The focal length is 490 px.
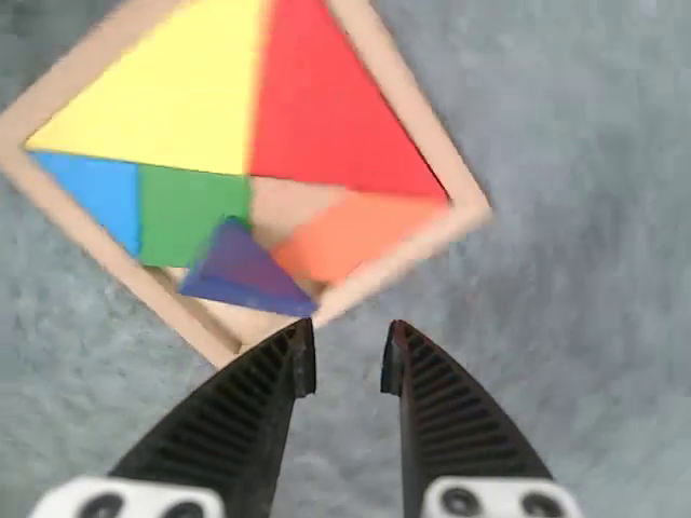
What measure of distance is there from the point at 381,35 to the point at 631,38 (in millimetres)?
85

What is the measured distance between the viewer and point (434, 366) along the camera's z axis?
10.9cm

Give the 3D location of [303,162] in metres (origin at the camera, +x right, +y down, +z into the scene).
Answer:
(-0.012, -0.031, 0.169)

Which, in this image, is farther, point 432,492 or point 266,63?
point 266,63

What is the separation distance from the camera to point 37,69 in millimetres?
156

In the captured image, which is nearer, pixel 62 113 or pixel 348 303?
pixel 62 113

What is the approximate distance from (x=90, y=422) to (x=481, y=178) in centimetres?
19.2

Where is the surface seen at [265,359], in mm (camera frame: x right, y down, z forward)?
(-17, 24, 110)

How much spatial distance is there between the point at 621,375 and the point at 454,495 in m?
0.191

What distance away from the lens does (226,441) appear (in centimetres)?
8.8

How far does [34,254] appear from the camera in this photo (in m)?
0.180

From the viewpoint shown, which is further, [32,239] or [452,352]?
[452,352]

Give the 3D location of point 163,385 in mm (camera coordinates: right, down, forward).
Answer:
(-75, 56, 209)

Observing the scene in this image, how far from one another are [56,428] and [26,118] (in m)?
0.134

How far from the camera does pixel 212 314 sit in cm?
19.6

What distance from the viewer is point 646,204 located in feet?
0.629

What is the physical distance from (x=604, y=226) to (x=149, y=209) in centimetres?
17.1

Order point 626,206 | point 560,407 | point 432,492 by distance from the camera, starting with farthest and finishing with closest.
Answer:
point 560,407 → point 626,206 → point 432,492

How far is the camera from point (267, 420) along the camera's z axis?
3.72 inches

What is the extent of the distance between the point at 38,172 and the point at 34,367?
3.36 inches

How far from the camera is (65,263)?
183mm

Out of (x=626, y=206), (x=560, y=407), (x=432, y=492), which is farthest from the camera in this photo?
(x=560, y=407)

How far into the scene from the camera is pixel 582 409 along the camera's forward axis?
0.235 m
